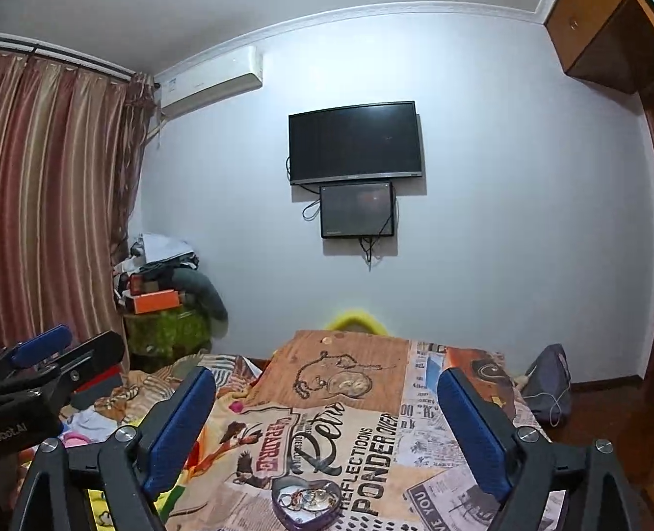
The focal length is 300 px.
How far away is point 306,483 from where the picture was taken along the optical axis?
1.209ft

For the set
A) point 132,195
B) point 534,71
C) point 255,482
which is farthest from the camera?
point 132,195

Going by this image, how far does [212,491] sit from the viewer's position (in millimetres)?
390

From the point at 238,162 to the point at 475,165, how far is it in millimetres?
1452

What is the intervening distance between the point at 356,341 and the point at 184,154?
1.877 m

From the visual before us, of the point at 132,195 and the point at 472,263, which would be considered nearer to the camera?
the point at 472,263

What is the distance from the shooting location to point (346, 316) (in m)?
1.747

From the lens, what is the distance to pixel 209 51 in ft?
5.992

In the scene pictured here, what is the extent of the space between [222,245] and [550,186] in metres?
2.080

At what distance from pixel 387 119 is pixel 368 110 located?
124 millimetres

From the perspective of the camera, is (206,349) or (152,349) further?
(206,349)

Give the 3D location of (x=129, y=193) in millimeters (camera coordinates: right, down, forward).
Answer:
(-1564, -607, 2007)

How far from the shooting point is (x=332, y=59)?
1.625 metres

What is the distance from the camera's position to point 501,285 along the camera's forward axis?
147.9cm

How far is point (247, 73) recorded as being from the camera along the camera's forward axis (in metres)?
1.647

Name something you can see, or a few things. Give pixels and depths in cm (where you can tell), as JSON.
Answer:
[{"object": "grey bag", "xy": [546, 378], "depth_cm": 122.8}, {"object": "necklace", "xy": [313, 370]}]

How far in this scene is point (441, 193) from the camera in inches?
60.51

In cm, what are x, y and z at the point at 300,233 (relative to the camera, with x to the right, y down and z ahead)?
(-15.3, -19.2, 178.2)
